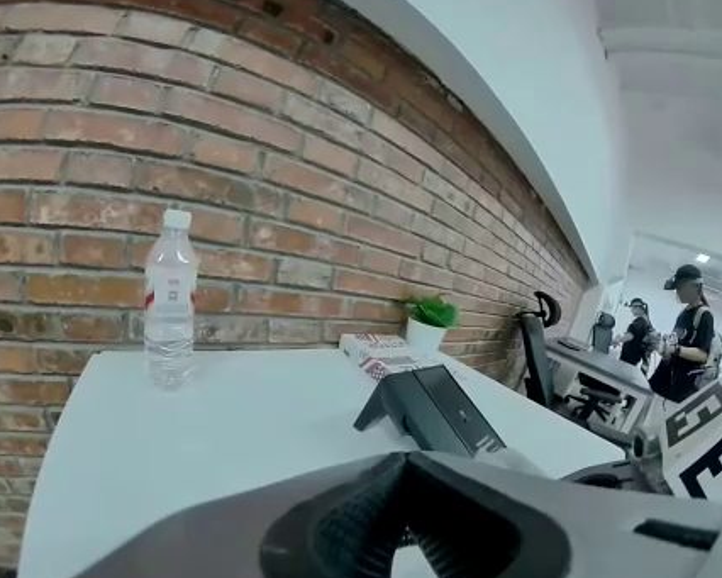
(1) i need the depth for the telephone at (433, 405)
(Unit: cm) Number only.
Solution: 26.0
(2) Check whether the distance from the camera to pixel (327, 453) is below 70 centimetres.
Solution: yes
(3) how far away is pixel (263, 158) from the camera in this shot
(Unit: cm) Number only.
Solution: 42.5
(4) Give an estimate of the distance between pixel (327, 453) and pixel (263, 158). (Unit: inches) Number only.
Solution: 18.2
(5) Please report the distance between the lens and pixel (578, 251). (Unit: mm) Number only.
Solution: 1362
